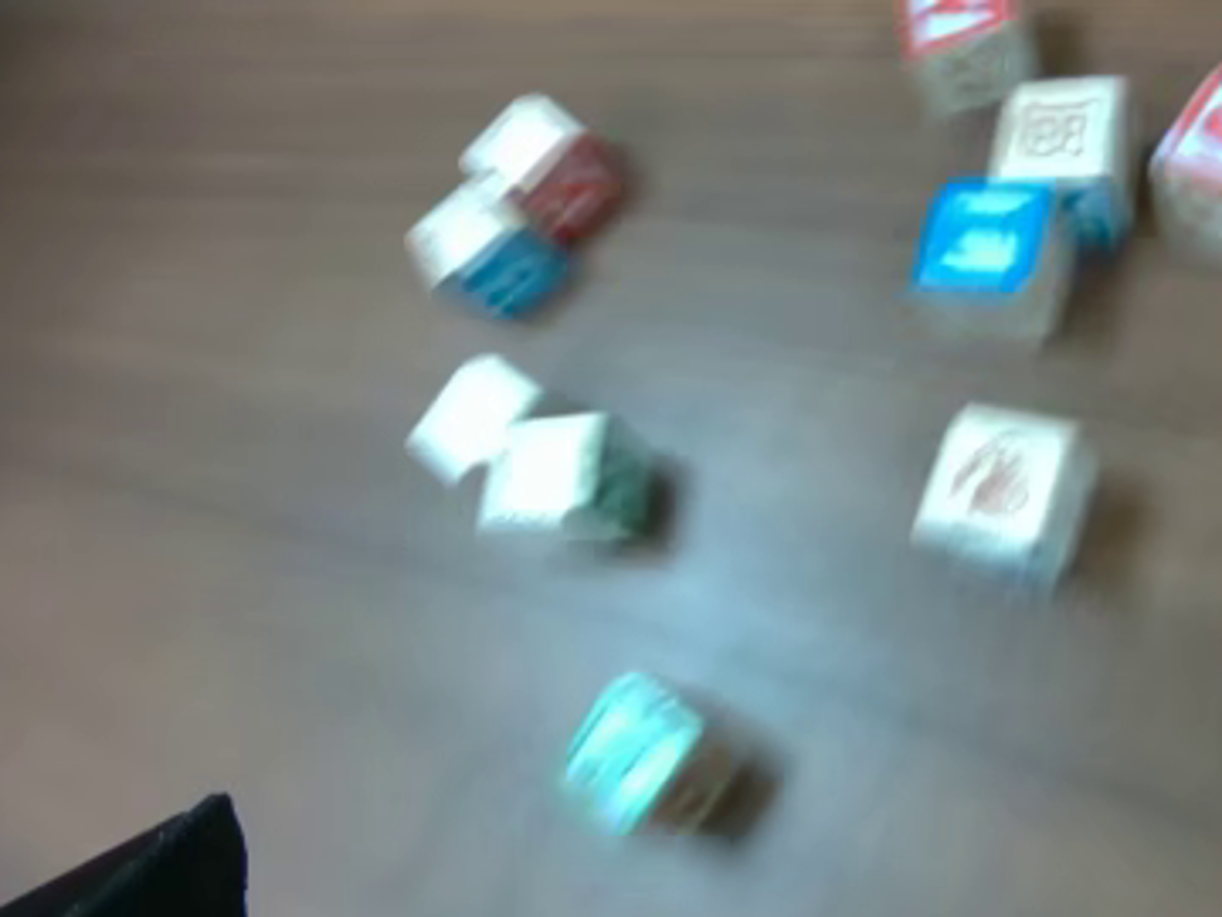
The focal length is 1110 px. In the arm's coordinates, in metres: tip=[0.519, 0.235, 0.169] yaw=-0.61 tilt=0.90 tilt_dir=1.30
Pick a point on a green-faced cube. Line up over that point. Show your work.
Green-faced cube: pixel (653, 762)
Spot straight below the gripper: (1076, 911)
Offset right in the picture ≈ -0.095 m
Offset up in the picture ≈ 0.033 m
Picture right, in the arm's axes = (cos(yaw), sin(yaw)) = (cos(-0.61), sin(-0.61)) = (0.820, -0.573)
Picture up, in the arm's axes = (-sin(yaw), cos(yaw)) = (0.573, 0.820)
Move = offset right * picture right + offset up * picture up = -0.095 * (0.820, -0.573) + 0.033 * (0.573, 0.820) = (-0.059, 0.081) m
Target = tip + move = (0.519, 0.235) + (-0.059, 0.081) = (0.460, 0.316) m
Distance to move = sqrt((-0.059)^2 + 0.081^2) = 0.100 m
Lined up before moving (within 0.02 m)? 0.100 >= 0.02, so no
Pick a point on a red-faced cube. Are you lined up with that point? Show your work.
Red-faced cube: pixel (538, 157)
Spot straight below the gripper: (1076, 911)
Offset right in the picture ≈ -0.150 m
Offset up in the picture ≈ 0.232 m
Picture right, in the arm's axes = (cos(yaw), sin(yaw)) = (cos(-0.61), sin(-0.61)) = (0.820, -0.573)
Picture up, in the arm's axes = (-sin(yaw), cos(yaw)) = (0.573, 0.820)
Move = offset right * picture right + offset up * picture up = -0.150 * (0.820, -0.573) + 0.232 * (0.573, 0.820) = (0.010, 0.276) m
Target = tip + move = (0.519, 0.235) + (0.010, 0.276) = (0.529, 0.511) m
Distance to move = sqrt(0.010^2 + 0.276^2) = 0.276 m
Lined up (within 0.02 m)? 0.276 >= 0.02, so no
